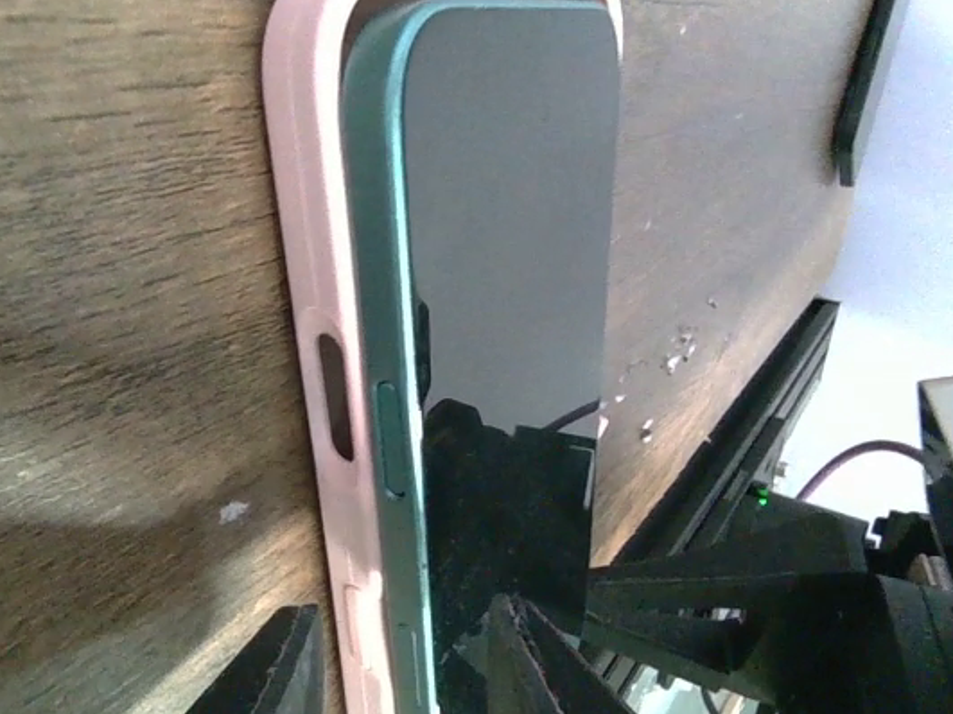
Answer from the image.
Query: What is the forward (approach-axis) distance from the jaw tips to the teal phone at (480,101)? Round it.
Result: 2 cm.
Query: What's the camera depth reading for the pink case at (316,2)? Round it.
Result: 7 cm.
Query: What's the sideways correction so the jaws line up with the pink case at (316,2)? Round it.
Result: Left 1 cm.
Query: What is the lateral distance, with direction, from the gripper tips to the teal phone at (480,101)? Round it.
Result: Right 1 cm.
Query: In the image, to point at the teal phone at (480,101), up or down for the end effector?
Result: Up.
